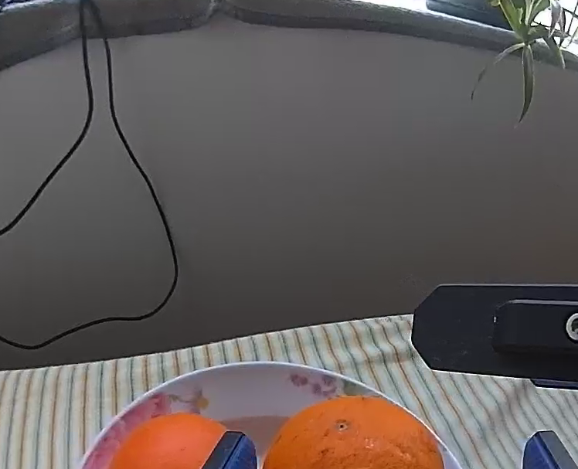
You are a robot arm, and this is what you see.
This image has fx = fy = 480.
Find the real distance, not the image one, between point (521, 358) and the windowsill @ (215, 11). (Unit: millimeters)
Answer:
377 millimeters or so.
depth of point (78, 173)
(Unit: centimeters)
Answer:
Depth: 41.4 centimeters.
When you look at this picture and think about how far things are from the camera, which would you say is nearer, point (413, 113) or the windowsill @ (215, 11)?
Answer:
The windowsill @ (215, 11) is the nearer one.
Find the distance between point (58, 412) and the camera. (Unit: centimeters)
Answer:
It's roughly 23.4 centimeters from the lens.
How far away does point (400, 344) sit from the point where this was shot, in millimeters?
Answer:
293 millimeters or so.
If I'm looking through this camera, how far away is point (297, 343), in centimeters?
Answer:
29.2 centimeters.
